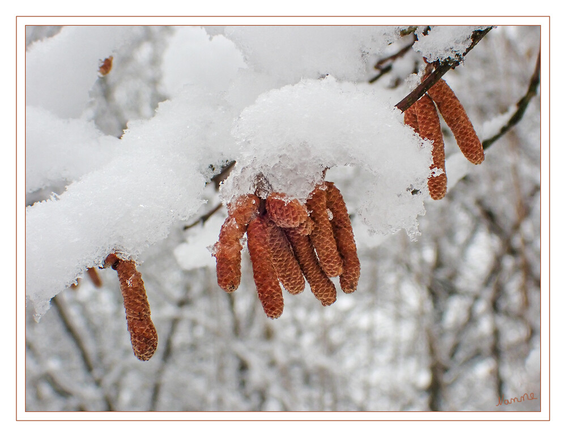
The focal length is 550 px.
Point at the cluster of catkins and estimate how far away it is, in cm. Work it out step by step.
Pixel: (289, 246)
Opposite edges: (214, 247), (354, 245)
Span in the image = √((354 − 214)² + (247 − 245)²) = 140 px
Physical span ≈ 3.8 cm
Depth = focal length × physical span / span in the image = 550 × 3.8 / 140 = 14.9 cm
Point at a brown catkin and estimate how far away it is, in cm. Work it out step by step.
Pixel: (344, 239)
Opposite edges: (331, 182), (354, 291)
Span in the image = √((354 − 331)² + (291 − 182)²) = 111 px
Physical span ≈ 3.2 cm
Depth = focal length × physical span / span in the image = 550 × 3.2 / 111 = 15.9 cm
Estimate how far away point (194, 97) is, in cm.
20.4
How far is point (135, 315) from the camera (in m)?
0.15
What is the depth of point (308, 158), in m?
0.15
